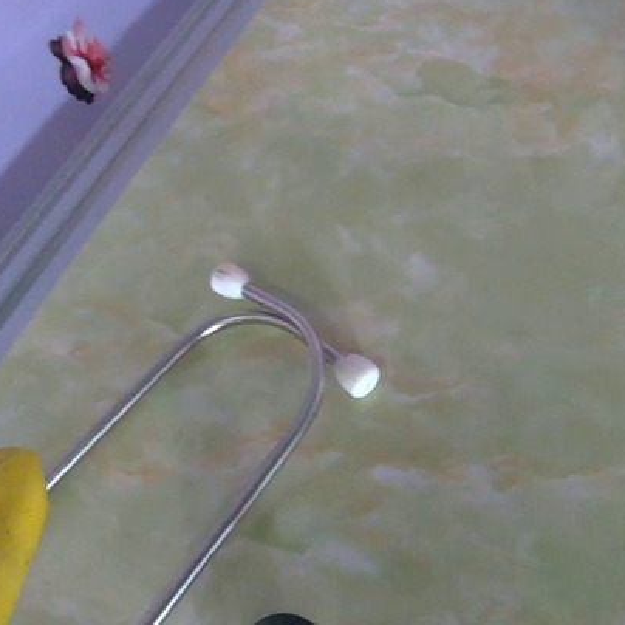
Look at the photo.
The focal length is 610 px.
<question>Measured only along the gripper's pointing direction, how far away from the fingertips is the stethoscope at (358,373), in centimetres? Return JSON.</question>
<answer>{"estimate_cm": 7.4}</answer>
